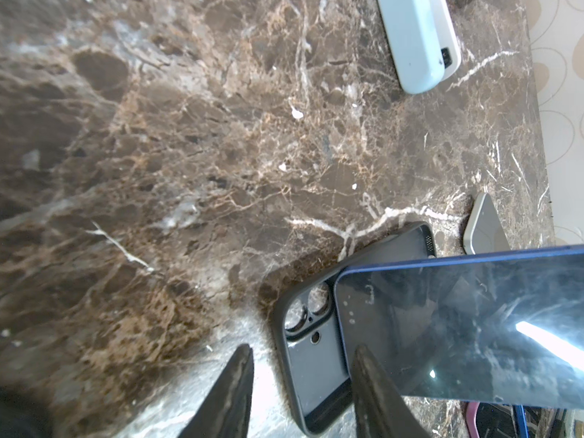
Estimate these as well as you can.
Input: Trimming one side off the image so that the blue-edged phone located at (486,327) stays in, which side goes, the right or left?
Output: Left.
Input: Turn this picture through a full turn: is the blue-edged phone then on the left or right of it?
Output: Right.
